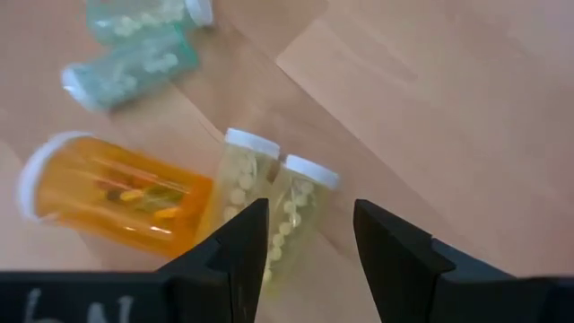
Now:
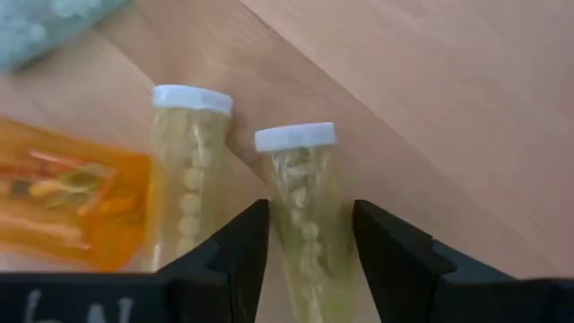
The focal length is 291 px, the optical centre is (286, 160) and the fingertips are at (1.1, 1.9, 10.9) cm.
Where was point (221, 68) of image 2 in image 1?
[260, 114]
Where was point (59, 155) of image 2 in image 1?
[144, 173]
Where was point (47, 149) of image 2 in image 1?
[135, 168]
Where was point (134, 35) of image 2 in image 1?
[198, 87]
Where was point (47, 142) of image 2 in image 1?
[137, 163]
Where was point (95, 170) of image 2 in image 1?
[173, 186]
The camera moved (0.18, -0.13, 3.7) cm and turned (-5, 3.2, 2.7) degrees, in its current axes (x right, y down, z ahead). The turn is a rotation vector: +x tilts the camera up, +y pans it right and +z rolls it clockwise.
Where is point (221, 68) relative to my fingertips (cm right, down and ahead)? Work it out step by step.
In image 1: (260, 114)
Lens distortion: small
Without the rotation = (260, 114) rotated by (5, -3.2, -2.7) degrees = (240, 89)
Parallax in y = 89 - 68 = 21 px
Pixels from centre = 89 - 160 = -71 px
Depth = (focal length * move down - pixels from centre * move ahead) / parallax = (291 * (-0.13) - (-71) * 3.7) / 21 = (-37.83 - (-262.7)) / 21 = 224.87 / 21 = 10.7 cm
Right of the camera = (x - centre x) * depth / focal length = (221 - 286) * 10.7 / 291 = -2.4 cm
Down from the camera = (y - centre y) * depth / focal length = (68 - 160) * 10.7 / 291 = -3.4 cm
Offset = (right, down, depth) - fingertips = (-2.4, -3.4, 10.7) - (1.1, 1.9, 10.9) = (-3.5, -5.3, -0.2) cm
Would closing now pinch that exact spot? no
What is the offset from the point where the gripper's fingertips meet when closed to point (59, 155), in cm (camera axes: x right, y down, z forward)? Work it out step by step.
In image 1: (144, 173)
Lens distortion: small
Without the rotation = (144, 173) rotated by (5, -3.2, -2.7) degrees = (124, 155)
Parallax in x = 124 - 59 = 65 px
Pixels from centre = 124 - 286 = -162 px
Depth = (focal length * move right - pixels from centre * move ahead) / parallax = (291 * 0.18 - (-162) * 3.7) / 65 = (52.38 - (-599.4)) / 65 = 651.78 / 65 = 10.0 cm
Right of the camera = (x - centre x) * depth / focal length = (59 - 286) * 10.0 / 291 = -7.8 cm
Down from the camera = (y - centre y) * depth / focal length = (155 - 160) * 10.0 / 291 = -0.2 cm
Offset = (right, down, depth) - fingertips = (-7.8, -0.2, 10.0) - (1.1, 1.9, 10.9) = (-8.9, -2.1, -0.9) cm
Would closing now pinch that exact spot? no
